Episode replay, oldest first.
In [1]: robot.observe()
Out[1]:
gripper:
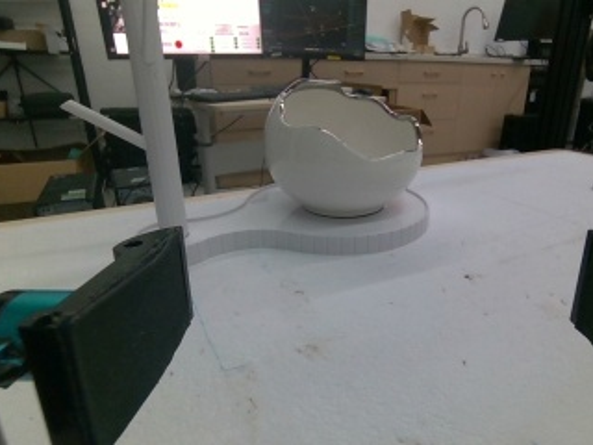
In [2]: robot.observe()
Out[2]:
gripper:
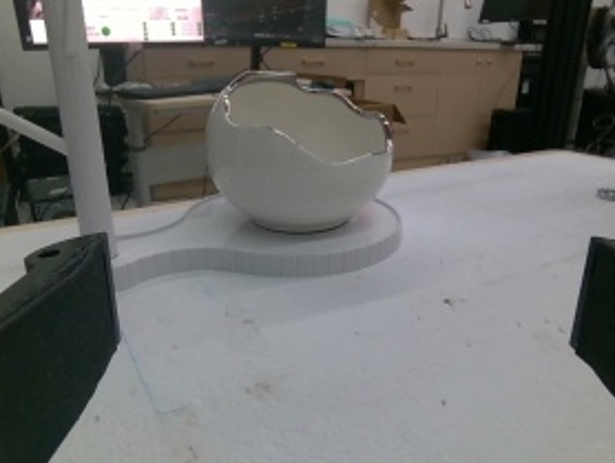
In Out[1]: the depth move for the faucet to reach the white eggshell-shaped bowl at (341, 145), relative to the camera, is closer
